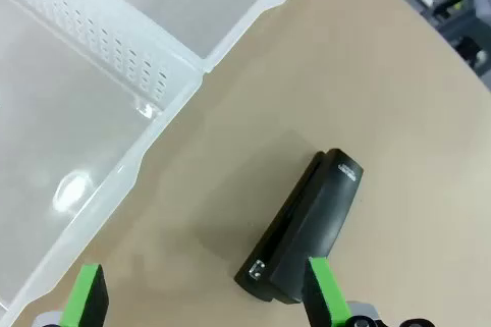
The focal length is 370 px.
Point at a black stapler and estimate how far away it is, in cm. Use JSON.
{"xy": [306, 223], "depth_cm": 22.7}
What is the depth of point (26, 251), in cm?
23.6
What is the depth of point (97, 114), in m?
0.258
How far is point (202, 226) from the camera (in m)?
0.260
